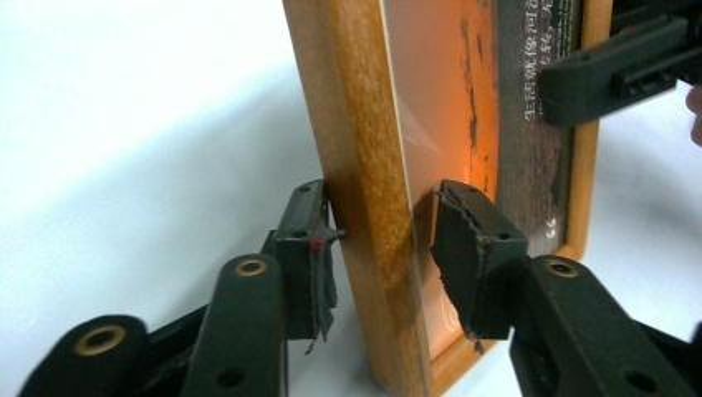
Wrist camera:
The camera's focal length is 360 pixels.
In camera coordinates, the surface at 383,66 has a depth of 3.1 in.
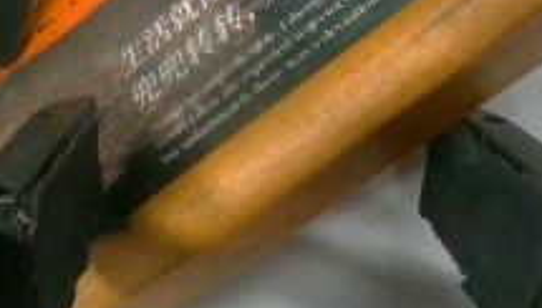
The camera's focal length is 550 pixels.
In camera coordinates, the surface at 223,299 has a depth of 5.0 in.
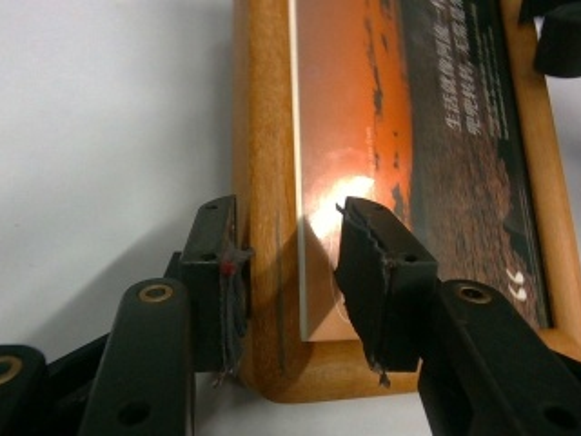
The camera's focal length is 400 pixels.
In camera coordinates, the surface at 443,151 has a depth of 4.9 in.
